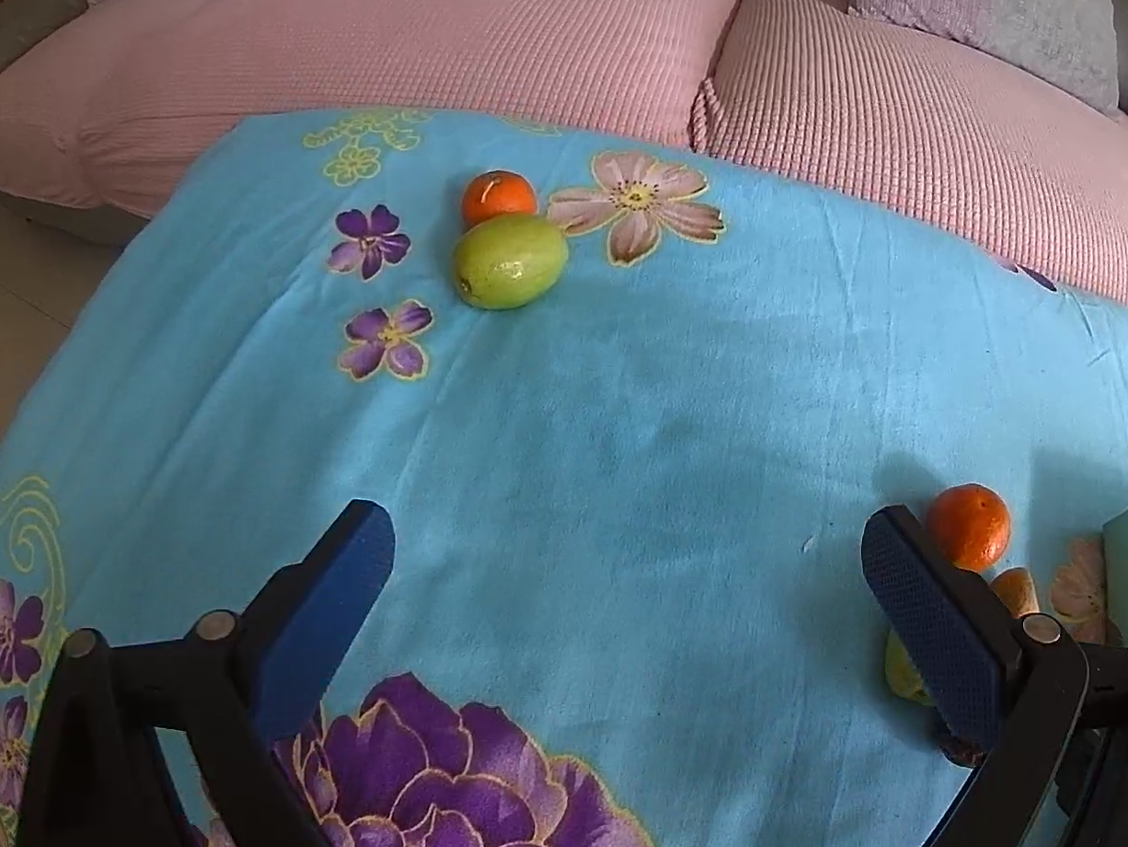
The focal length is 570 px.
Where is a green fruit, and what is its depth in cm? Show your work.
Position in the image: (509, 258)
Edge pixels: (454, 270), (568, 251)
Span in pixels = √((568 − 454)² + (270 − 251)²) = 116 px
Actual span ≈ 4.9 cm
Distance from the camera = focal length × actual span / span in pixels = 570 × 4.9 / 116 = 24.1 cm
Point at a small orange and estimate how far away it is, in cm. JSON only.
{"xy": [969, 519], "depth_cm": 17.4}
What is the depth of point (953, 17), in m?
0.496
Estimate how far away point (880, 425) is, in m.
0.220
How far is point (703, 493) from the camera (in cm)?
19.9
